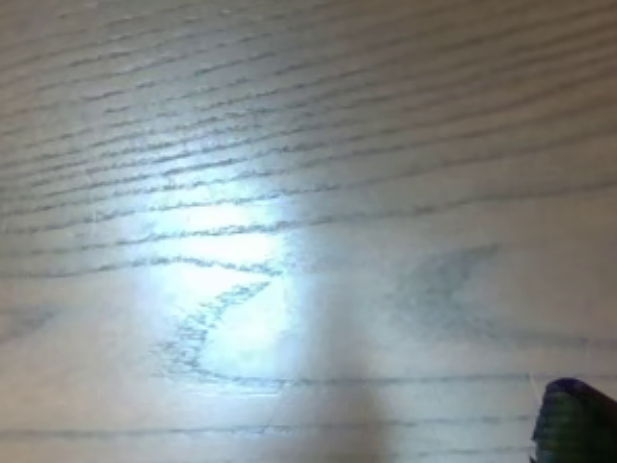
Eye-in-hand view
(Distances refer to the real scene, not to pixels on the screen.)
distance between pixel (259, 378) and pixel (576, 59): 0.155 meters
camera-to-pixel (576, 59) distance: 0.201 meters
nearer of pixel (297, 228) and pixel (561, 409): pixel (561, 409)
